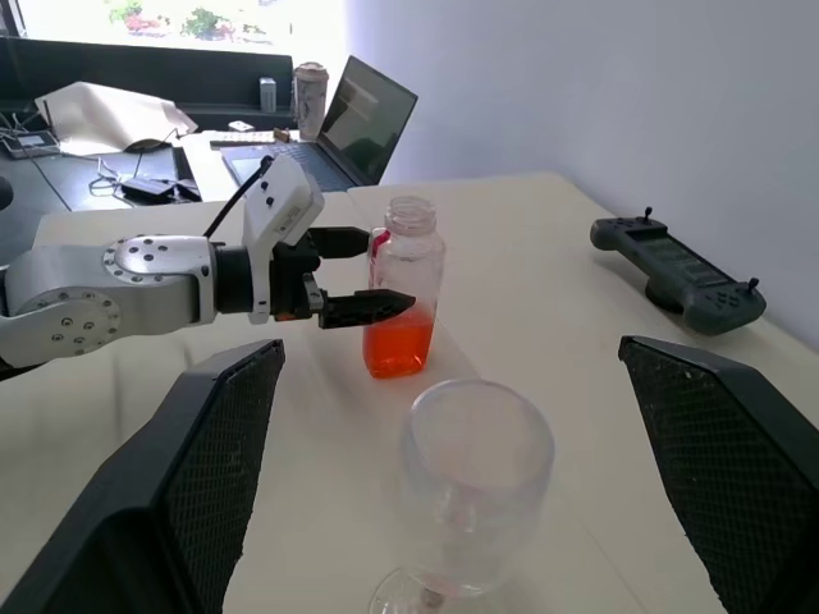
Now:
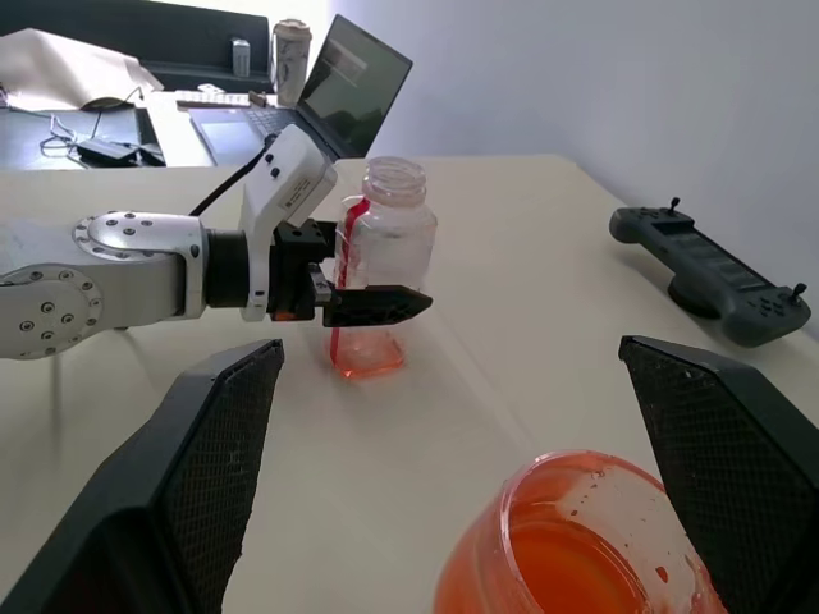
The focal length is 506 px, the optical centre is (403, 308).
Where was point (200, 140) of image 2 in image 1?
[231, 175]
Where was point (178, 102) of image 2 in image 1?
[211, 142]
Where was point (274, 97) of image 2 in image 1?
[297, 133]
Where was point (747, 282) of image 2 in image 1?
[711, 279]
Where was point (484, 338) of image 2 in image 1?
[470, 335]
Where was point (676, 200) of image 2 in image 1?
[649, 209]
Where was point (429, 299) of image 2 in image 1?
[412, 300]
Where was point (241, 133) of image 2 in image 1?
hidden
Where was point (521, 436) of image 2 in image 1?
[496, 413]
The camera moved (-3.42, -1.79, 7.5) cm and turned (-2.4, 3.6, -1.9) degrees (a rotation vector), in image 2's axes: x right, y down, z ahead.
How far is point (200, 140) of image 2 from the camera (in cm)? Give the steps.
Match in image 1: (231, 175)
Lens distortion: small
Corrected for the turn = (231, 175) rotated by (2.4, -3.6, 1.9) degrees = (197, 142)
Disparity in x = 197 - 200 = -3 px, too small to triangulate
Depth ≈ 97.5 cm
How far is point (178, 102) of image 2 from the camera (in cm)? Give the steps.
Match in image 1: (211, 142)
Lens distortion: small
Corrected for the turn = (211, 142) rotated by (2.4, -3.6, 1.9) degrees = (177, 106)
Disparity in y = 106 - 102 = 4 px, too small to triangulate
Depth ≈ 108.5 cm
